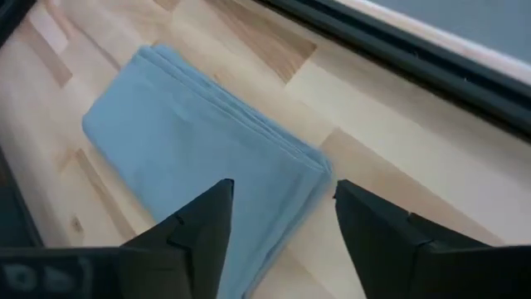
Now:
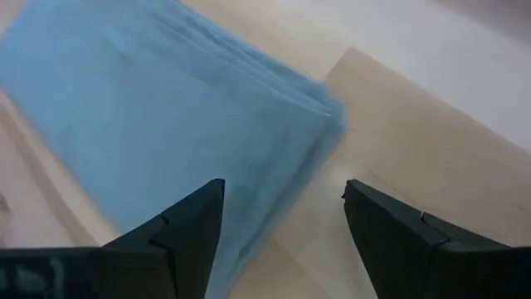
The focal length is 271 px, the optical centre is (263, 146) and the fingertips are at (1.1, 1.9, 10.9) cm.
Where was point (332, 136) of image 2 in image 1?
[325, 185]
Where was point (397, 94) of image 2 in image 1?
[367, 160]
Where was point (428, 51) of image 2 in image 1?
[385, 134]
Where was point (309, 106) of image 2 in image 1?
[310, 165]
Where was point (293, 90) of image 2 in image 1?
[300, 153]
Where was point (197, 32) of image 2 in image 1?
[238, 112]
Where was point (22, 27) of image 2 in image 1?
[110, 97]
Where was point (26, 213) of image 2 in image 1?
[96, 232]
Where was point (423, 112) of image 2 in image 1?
[384, 173]
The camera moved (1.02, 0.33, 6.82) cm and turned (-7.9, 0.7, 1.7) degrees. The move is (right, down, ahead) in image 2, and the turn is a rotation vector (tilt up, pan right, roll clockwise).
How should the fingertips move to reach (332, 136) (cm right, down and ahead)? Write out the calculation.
In image 1: (325, 185)
Lens distortion: small, but there's too little parallax to triangulate reliably
Estimated depth ≈ 11.3 cm
Right of the camera = (x - centre x) · depth / focal length = (332 - 263) · 11.3 / 271 = 2.9 cm
Down from the camera = (y - centre y) · depth / focal length = (136 - 146) · 11.3 / 271 = -0.4 cm
Offset = (right, down, depth) - fingertips = (2.9, -0.4, 11.3) - (1.1, 1.9, 10.9) = (1.8, -2.3, 0.4) cm
Between the fingers? no
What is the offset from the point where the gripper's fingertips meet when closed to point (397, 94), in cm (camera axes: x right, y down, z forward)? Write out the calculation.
In image 1: (367, 160)
Lens distortion: small
Corrected for the turn = (367, 160) rotated by (7.9, -0.7, -1.7) degrees = (363, 120)
Parallax in x = 363 - 397 = -34 px
Pixels from centre = 363 - 263 = 100 px
Depth = (focal length · move right - pixels from centre · move ahead) / parallax = (271 · 1.02 - 100 · 6.82) / (-34) = (276.42 - 682) / (-34) = -405.58 / (-34) = 11.9 cm
Right of the camera = (x - centre x) · depth / focal length = (397 - 263) · 11.9 / 271 = 5.9 cm
Down from the camera = (y - centre y) · depth / focal length = (94 - 146) · 11.9 / 271 = -2.3 cm
Offset = (right, down, depth) - fingertips = (5.9, -2.3, 11.9) - (1.1, 1.9, 10.9) = (4.8, -4.2, 1.0) cm
Between the fingers? no
